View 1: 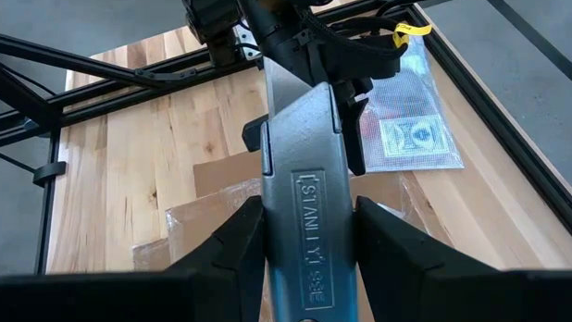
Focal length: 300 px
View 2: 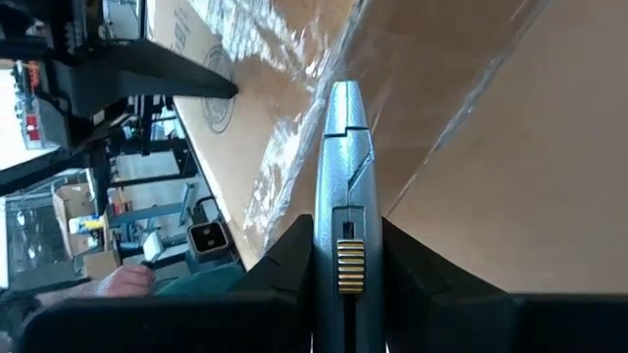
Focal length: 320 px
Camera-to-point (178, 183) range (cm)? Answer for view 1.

Estimated at 49.7 centimeters.

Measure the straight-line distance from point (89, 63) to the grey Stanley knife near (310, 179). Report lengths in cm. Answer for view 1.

approx 56.8 centimeters

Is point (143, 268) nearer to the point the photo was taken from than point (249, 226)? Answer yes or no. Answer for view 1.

no

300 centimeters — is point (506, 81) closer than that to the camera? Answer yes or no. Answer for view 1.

yes

